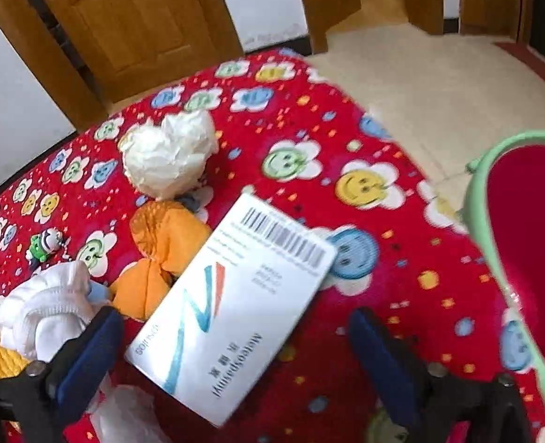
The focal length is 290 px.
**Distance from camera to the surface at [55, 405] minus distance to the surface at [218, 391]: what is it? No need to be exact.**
About -4 centimeters

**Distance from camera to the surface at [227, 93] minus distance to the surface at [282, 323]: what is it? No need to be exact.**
About 14 centimeters

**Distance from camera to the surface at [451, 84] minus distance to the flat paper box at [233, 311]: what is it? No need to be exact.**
About 96 centimeters

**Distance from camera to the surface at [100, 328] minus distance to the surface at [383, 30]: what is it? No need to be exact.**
About -136 centimeters

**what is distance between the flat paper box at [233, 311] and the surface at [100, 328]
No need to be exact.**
About 5 centimeters

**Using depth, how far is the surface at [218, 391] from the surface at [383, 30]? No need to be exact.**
About 202 centimeters

